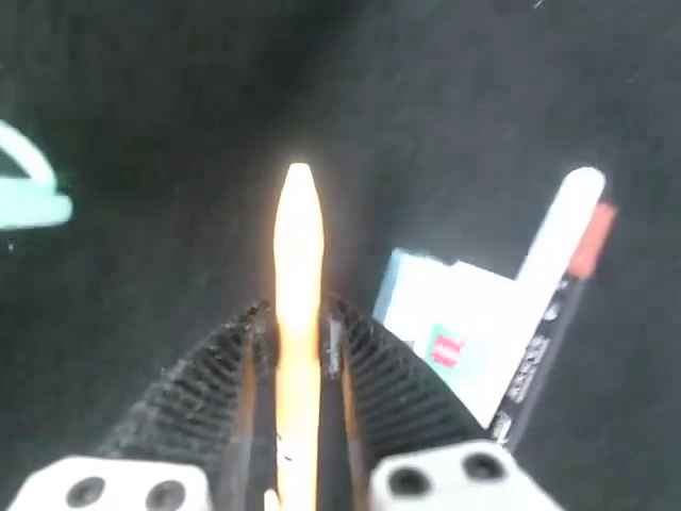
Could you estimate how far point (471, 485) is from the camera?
7.2 centimeters

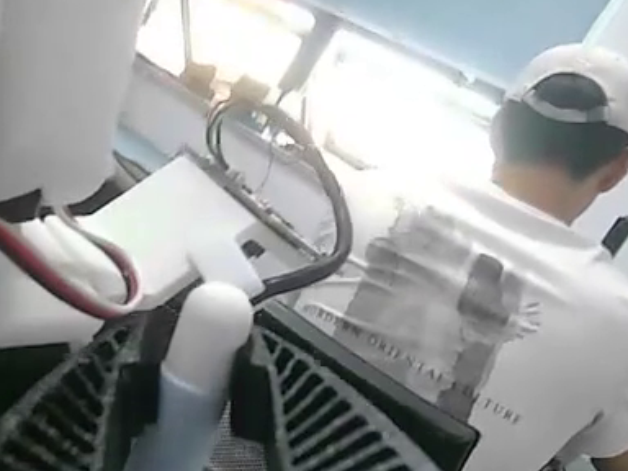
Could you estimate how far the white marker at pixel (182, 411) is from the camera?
12.7 centimeters

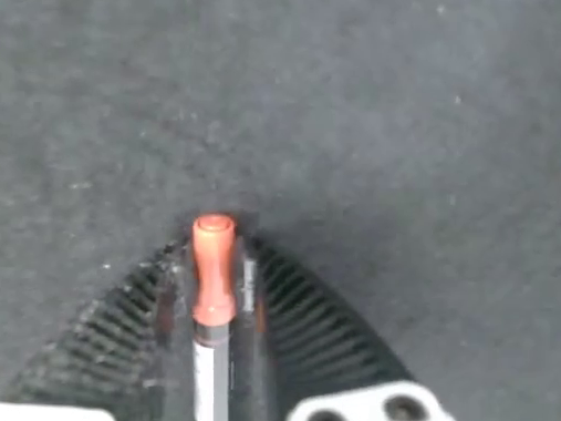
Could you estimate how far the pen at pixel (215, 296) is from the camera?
12.0 centimeters

